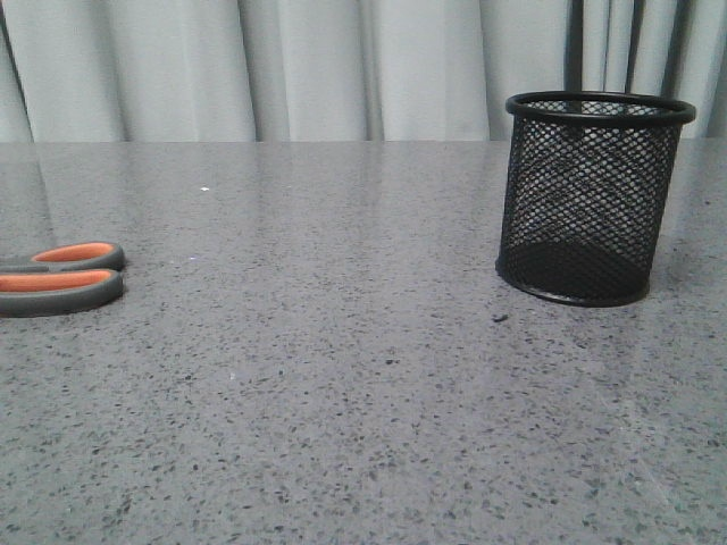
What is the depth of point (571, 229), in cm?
27.7
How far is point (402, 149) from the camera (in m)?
0.68
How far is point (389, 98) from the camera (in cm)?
66.9
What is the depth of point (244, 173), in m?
0.69
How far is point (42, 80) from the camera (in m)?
0.64
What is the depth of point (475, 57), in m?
0.64
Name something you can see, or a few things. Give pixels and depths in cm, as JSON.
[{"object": "orange and grey scissors", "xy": [73, 277], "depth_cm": 30.4}, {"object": "black metal stand frame", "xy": [574, 67], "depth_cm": 76.5}, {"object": "grey curtain backdrop", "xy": [72, 70], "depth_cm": 63.8}, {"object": "black mesh pen bucket", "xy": [588, 173], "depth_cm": 26.3}]
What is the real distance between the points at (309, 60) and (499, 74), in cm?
23.8
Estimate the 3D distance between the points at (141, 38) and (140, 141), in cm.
12.3
